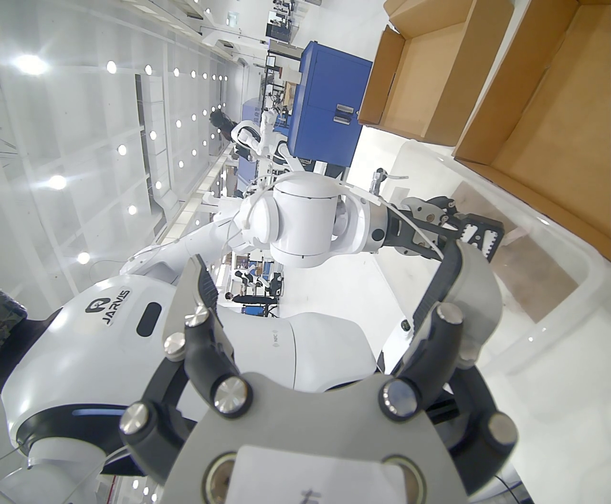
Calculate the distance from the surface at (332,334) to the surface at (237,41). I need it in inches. 318.5 in
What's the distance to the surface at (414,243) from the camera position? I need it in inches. 9.9 in
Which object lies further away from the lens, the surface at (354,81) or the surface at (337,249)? The surface at (354,81)
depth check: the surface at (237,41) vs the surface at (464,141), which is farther The surface at (237,41)
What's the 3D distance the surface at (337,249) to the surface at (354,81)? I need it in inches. 56.7 in
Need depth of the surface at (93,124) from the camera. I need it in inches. 143.0 in
